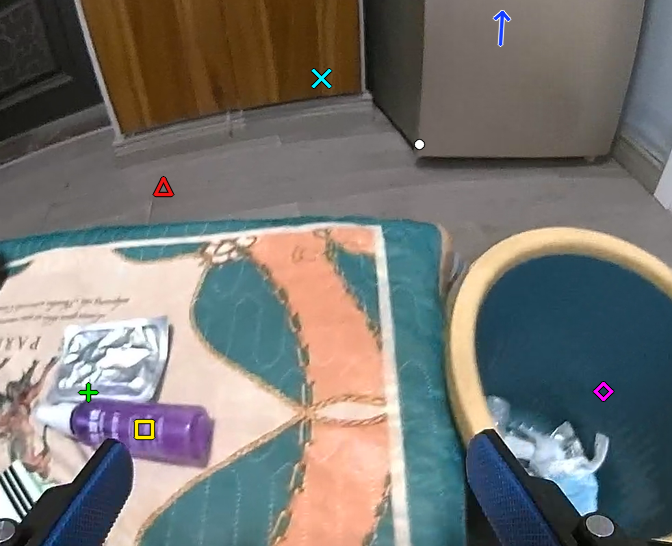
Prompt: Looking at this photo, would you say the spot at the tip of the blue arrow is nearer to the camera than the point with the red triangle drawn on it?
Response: yes

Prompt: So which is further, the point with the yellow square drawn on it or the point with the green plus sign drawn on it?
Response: point with the green plus sign drawn on it

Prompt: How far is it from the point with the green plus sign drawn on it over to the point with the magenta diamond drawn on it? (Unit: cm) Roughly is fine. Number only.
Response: 46

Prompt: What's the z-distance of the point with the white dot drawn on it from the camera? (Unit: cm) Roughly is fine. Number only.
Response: 81

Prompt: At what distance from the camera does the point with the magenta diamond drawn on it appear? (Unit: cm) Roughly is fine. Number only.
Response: 36

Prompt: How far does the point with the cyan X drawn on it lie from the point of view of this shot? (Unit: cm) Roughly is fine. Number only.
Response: 91

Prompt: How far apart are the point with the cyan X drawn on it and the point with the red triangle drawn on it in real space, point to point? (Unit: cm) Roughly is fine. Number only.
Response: 44

